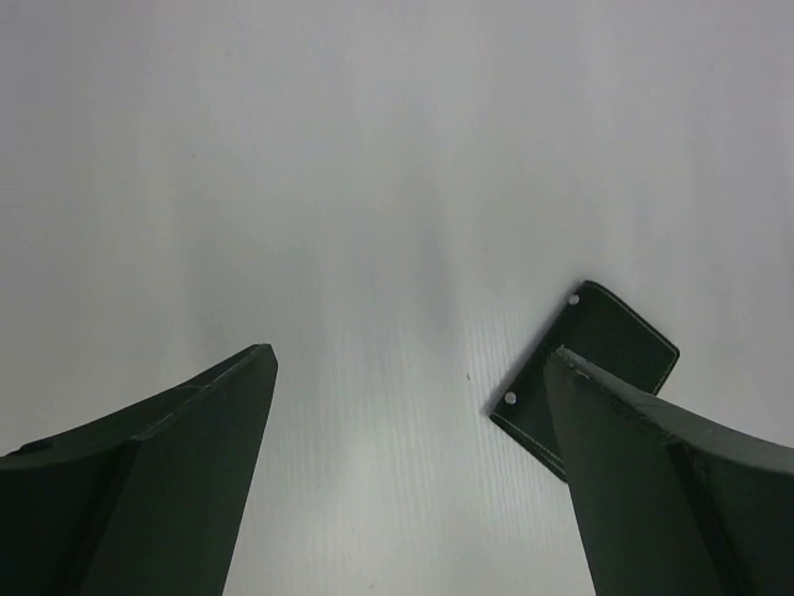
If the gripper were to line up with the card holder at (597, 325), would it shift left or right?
right
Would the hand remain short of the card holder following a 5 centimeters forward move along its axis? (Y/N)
Y
